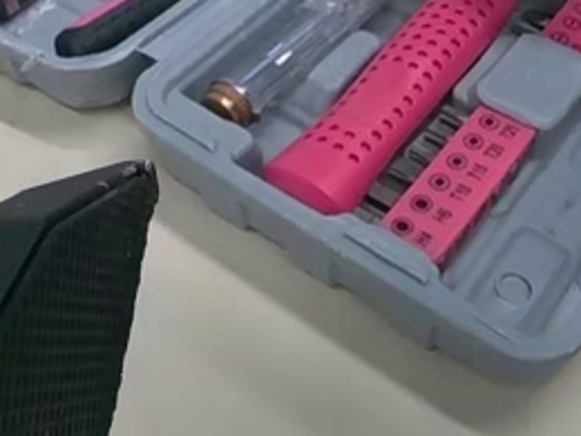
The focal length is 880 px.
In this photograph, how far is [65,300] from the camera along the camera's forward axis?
0.262 feet

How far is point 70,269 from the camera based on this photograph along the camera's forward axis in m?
0.081

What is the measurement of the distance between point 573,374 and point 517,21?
10.4cm

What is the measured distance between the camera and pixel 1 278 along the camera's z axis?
72 millimetres

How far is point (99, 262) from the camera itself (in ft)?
0.290

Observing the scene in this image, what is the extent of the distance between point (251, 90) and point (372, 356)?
0.074m

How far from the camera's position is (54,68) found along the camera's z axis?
0.701ft

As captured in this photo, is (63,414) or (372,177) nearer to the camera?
(63,414)

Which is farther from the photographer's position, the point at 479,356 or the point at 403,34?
the point at 403,34

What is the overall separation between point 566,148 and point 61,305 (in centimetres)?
15.9

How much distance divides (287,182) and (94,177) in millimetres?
102

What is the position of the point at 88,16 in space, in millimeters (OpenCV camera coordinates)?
(-52, -52, 228)

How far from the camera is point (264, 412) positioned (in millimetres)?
177

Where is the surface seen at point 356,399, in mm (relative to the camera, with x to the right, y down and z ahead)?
(13, 35, 178)

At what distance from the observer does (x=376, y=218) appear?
193mm

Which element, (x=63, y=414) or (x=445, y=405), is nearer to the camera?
(x=63, y=414)

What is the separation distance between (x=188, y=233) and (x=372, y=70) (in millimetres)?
61

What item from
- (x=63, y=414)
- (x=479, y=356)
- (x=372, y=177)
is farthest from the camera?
(x=372, y=177)

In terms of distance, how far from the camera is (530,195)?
20.2 cm

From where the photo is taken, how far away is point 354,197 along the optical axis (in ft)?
0.643

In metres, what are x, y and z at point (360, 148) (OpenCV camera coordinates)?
(0.016, -0.016, 0.202)

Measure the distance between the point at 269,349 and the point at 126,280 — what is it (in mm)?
91

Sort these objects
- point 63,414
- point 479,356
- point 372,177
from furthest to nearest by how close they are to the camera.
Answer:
point 372,177 > point 479,356 > point 63,414
